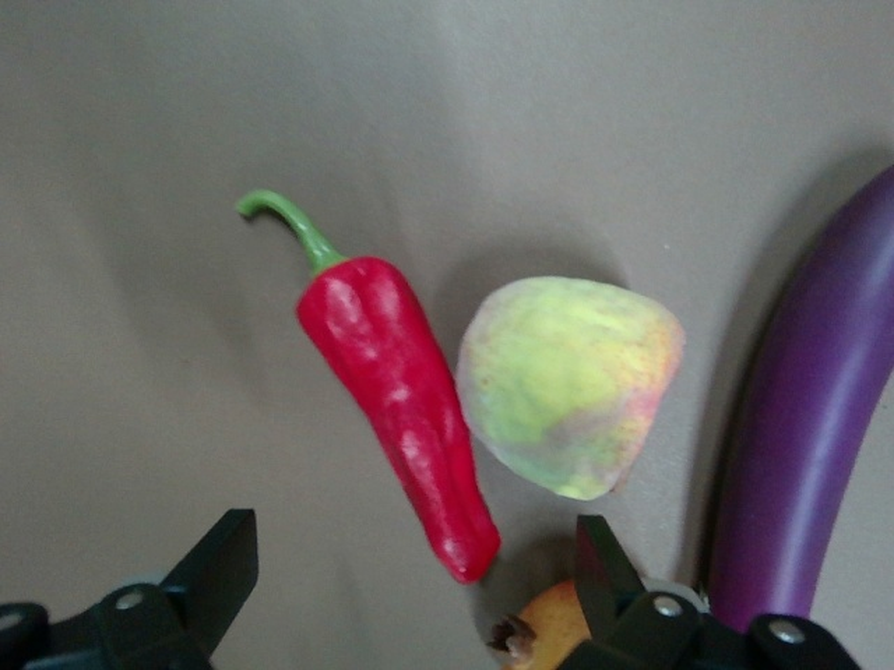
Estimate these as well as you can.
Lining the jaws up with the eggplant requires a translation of 13.8 cm right and 5.3 cm up.
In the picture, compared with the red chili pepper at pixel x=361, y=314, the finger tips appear lower.
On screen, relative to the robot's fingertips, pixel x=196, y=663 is lower.
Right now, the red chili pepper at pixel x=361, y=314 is 7.6 cm from the gripper tips.
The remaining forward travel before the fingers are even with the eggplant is 2.4 cm.
